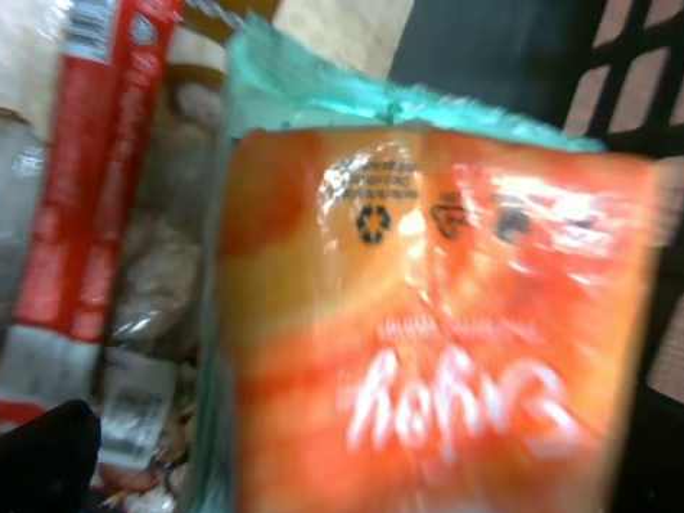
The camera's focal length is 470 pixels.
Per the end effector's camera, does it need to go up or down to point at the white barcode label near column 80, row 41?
It has to go up to point at the white barcode label near column 80, row 41.
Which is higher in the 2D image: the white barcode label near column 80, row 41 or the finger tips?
The white barcode label near column 80, row 41 is higher in the 2D image.
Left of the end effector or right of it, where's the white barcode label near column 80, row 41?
Should be left.
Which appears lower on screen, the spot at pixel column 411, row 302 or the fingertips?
In the image, the fingertips appear lower than the spot at pixel column 411, row 302.
